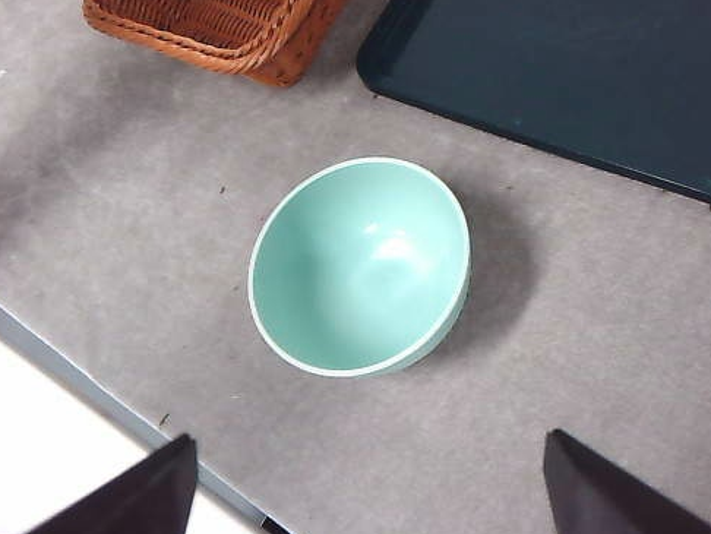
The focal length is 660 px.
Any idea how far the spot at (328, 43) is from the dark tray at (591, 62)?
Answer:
0.184 m
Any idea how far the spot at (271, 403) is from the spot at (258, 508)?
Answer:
0.058 m
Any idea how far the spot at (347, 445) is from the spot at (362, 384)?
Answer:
0.035 m
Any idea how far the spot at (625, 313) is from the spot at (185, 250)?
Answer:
0.282 m
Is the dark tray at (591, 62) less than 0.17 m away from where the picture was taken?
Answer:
no
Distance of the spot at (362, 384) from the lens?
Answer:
0.366 m
